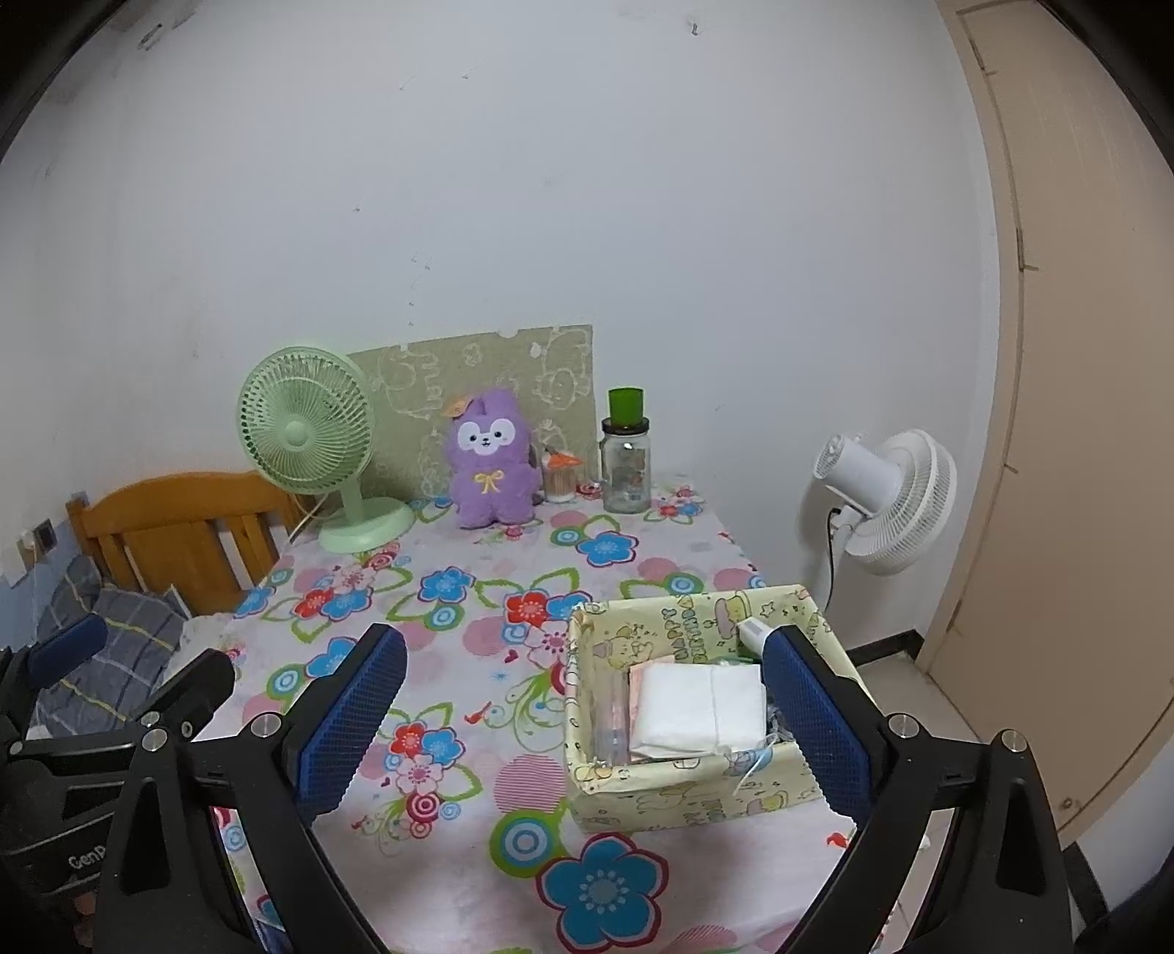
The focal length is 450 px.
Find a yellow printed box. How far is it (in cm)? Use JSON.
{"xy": [661, 797], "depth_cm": 22.2}
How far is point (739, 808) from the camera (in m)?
0.24
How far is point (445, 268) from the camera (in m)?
0.66
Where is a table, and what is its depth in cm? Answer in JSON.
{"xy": [646, 558], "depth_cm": 59.0}
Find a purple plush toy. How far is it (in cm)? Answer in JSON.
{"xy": [490, 463], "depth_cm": 67.9}
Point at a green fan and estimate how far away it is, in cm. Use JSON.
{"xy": [309, 434], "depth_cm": 51.5}
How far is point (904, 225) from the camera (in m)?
0.65
